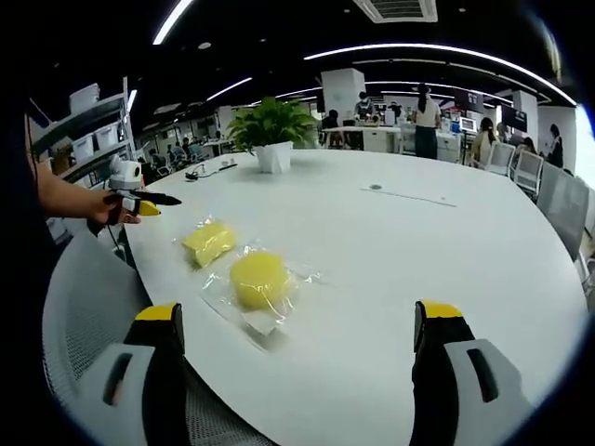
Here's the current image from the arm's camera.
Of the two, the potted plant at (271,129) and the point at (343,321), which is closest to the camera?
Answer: point at (343,321)
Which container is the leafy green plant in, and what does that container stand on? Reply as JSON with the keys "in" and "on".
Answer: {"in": "white pot", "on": "white table"}
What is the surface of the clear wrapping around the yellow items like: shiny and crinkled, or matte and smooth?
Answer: shiny and crinkled
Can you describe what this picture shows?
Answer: A fisheye view of an office with a large white table holding two yellow items in clear wrapping and a plant, with a hand holding a device at the left and people in the background.
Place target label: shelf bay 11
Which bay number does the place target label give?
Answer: bay 11
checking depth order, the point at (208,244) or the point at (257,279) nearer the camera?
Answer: point at (257,279)
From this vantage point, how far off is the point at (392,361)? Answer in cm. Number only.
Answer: 14.6
